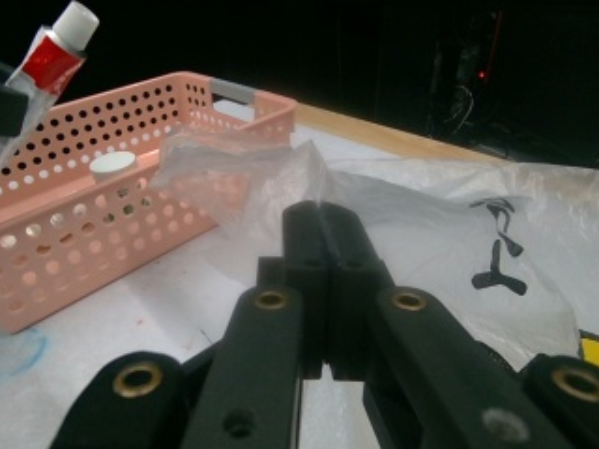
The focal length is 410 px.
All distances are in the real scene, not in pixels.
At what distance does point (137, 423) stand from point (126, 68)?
109.9cm

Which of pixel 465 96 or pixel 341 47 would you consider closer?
pixel 341 47

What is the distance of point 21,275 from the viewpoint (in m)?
0.25

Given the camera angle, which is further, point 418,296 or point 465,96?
point 465,96

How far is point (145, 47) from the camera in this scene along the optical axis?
992 millimetres

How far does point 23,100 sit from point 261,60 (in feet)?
3.77

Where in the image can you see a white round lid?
(113,167)

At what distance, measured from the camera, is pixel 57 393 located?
22.9 centimetres

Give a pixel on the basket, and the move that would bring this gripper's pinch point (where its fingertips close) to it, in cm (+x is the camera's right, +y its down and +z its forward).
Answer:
(77, 232), offset (-15.3, -0.1, 15.4)

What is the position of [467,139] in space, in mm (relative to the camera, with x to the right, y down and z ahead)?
(744, -379, 1838)

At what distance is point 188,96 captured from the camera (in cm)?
48.7

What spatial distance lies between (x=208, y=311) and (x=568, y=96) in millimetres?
1721

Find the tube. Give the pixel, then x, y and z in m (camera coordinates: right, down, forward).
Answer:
[29, 85], at (-0.130, -0.067, 0.189)

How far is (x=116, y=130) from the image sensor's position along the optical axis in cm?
45.5

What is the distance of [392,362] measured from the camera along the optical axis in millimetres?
64

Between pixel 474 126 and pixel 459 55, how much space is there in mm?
326

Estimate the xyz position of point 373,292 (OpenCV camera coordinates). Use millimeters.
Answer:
(14, 13, 79)

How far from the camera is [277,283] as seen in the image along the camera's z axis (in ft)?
0.27

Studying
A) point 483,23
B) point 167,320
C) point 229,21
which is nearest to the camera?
point 167,320

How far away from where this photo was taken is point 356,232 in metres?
0.09
